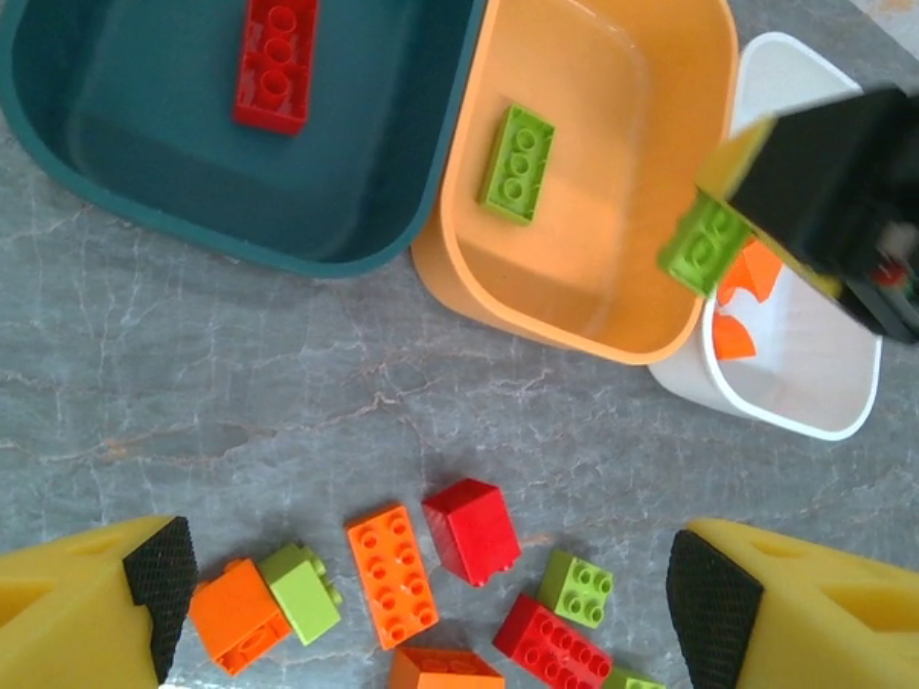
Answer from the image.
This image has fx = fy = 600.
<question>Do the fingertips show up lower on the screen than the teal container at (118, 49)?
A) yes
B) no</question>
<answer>A</answer>
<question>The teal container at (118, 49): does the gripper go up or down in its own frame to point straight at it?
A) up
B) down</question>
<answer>A</answer>
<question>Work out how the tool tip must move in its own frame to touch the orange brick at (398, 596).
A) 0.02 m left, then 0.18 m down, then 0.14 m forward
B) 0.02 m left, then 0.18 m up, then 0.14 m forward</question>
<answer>A</answer>
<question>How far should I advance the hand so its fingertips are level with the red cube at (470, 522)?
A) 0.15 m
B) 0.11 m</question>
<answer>A</answer>
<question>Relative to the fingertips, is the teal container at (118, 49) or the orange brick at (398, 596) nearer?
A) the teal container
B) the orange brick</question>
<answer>B</answer>
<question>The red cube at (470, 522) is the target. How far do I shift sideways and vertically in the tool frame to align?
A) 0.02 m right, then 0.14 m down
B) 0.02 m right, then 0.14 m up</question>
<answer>A</answer>
